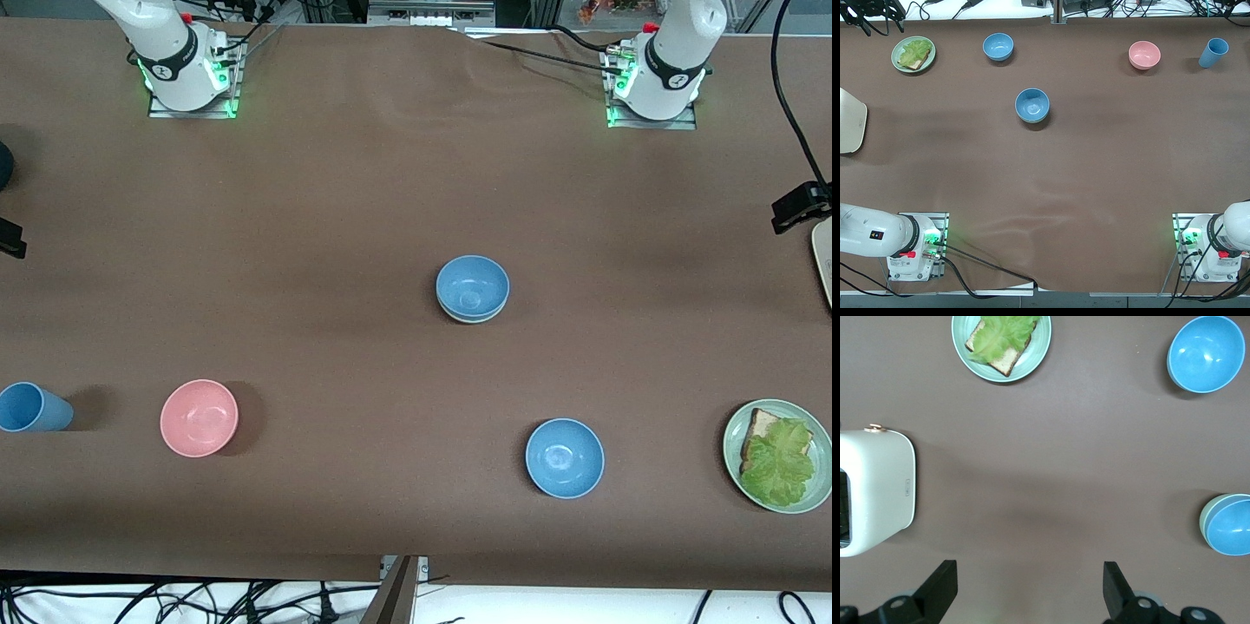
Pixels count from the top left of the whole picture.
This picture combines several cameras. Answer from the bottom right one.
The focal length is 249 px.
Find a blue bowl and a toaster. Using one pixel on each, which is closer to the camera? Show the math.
Blue bowl: pixel (1234, 527), depth ≈ 54.7 cm
Toaster: pixel (877, 492), depth ≈ 46.1 cm
Compare the depths: 46.1 < 54.7
Answer: toaster
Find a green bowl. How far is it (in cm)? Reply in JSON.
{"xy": [1204, 520], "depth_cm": 52.3}
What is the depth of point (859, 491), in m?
0.43
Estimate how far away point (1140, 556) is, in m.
0.59
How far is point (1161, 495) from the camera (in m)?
0.56
